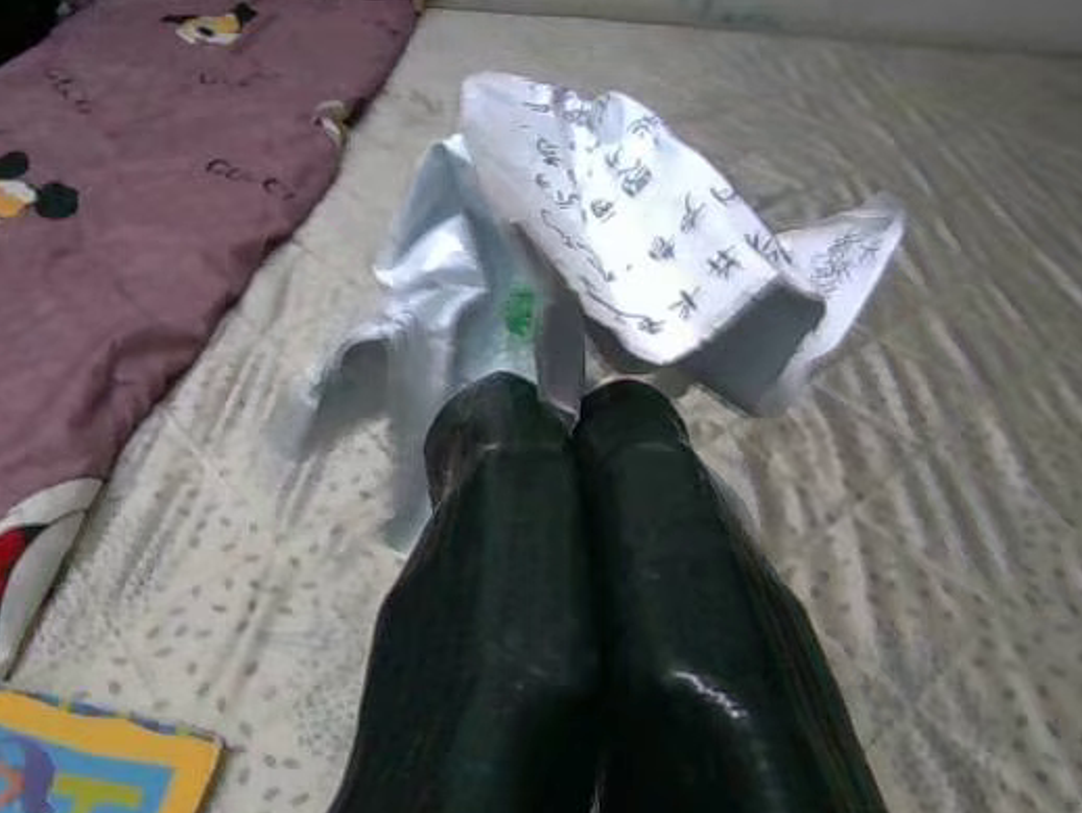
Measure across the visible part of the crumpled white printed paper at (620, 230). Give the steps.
Real span: about 5.6 cm
Edges: (473, 170), (851, 325)
Apparent span = sqrt((851 - 473)^2 + (325 - 170)^2) = 409 px
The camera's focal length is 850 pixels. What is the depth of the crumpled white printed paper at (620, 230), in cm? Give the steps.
Depth = focal length * real span / apparent span = 850 * 5.6 / 409 = 11.6 cm
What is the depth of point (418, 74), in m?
1.09
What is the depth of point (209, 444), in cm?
56.8
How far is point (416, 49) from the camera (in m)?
1.16
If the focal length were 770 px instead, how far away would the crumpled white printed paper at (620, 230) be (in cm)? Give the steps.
Depth = focal length * real span / apparent span = 770 * 5.6 / 409 = 10.5 cm
